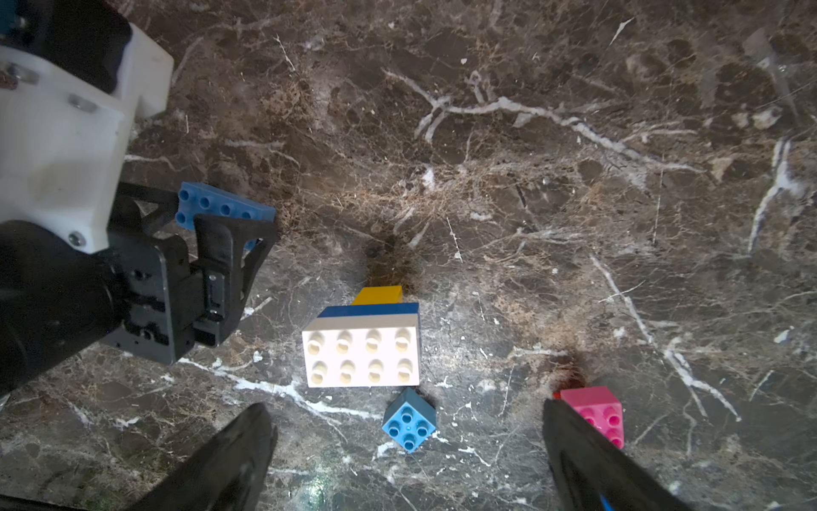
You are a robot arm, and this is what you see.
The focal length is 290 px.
Along the gripper's pointing direction, the small light blue lego brick near (409, 417) lies ahead of the fingertips by 86 millimetres.
Centering the claw on the small light blue lego brick near (409, 417) means moving it 1 millimetre to the right and 121 millimetres down.
Compared with the jaws, the white brick near (347, 360) is off to the left.
In camera coordinates, the white brick near (347, 360) has a depth of 158 millimetres.
